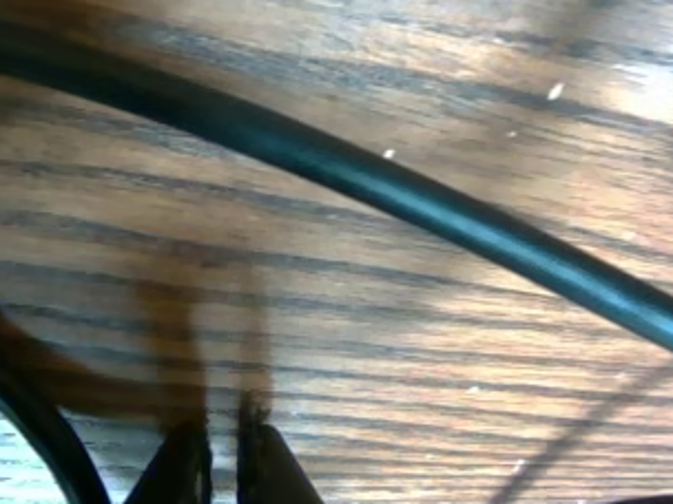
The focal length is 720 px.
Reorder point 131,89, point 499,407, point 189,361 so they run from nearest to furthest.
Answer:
point 131,89, point 189,361, point 499,407

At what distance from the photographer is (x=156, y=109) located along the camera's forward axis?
6.7 centimetres

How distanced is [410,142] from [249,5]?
0.024m

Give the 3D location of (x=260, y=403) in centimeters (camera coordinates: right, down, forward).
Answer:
(-1.0, 2.0, 9.5)

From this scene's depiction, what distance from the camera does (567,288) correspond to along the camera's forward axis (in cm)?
9.8

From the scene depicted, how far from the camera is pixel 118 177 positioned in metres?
0.070

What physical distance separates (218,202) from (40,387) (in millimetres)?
32

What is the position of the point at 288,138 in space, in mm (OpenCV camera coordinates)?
(-5, -12, 73)

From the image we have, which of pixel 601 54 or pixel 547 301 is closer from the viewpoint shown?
pixel 601 54

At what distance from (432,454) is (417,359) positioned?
2.1cm

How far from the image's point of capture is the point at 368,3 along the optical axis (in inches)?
2.69

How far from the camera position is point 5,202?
68 millimetres

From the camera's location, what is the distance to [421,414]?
4.18 inches

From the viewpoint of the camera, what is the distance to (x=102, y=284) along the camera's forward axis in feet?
0.252

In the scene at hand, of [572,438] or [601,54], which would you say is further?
[572,438]

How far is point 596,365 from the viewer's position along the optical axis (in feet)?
0.367

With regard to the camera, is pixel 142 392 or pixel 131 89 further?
pixel 142 392

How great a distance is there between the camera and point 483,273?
9.4 centimetres

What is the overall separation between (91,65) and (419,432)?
71 mm

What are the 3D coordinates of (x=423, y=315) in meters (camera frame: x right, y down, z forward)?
(0.011, 0.008, 0.095)

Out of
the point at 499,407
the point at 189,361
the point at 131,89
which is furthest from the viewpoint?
the point at 499,407
